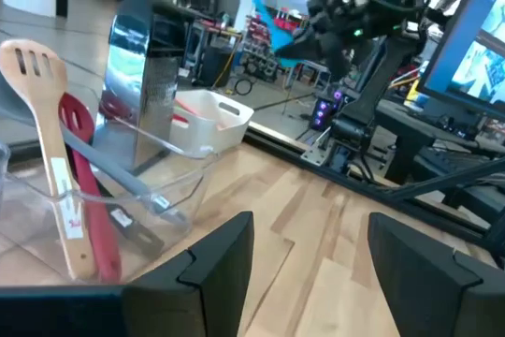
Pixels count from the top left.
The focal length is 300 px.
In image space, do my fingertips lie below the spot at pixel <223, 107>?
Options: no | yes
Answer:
yes
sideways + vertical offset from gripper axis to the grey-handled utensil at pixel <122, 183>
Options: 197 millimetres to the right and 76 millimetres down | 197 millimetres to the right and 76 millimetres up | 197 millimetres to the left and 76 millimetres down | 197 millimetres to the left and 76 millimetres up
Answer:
197 millimetres to the left and 76 millimetres down
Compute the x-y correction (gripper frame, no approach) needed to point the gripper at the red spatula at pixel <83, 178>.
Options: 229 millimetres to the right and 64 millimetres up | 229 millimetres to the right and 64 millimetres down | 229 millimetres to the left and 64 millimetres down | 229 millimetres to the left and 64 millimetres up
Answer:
229 millimetres to the left and 64 millimetres down
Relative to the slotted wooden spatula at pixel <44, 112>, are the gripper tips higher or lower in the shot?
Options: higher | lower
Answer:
lower
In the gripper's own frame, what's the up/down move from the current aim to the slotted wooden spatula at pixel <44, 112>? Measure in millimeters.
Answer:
5 millimetres up.
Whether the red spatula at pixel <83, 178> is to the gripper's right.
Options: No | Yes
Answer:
No
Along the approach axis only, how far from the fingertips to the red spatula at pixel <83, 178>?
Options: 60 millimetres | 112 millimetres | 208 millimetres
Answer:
208 millimetres
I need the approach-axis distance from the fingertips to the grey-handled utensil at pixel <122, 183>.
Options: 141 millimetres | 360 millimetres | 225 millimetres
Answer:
225 millimetres
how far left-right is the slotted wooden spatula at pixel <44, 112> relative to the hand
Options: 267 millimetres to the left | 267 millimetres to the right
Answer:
267 millimetres to the left
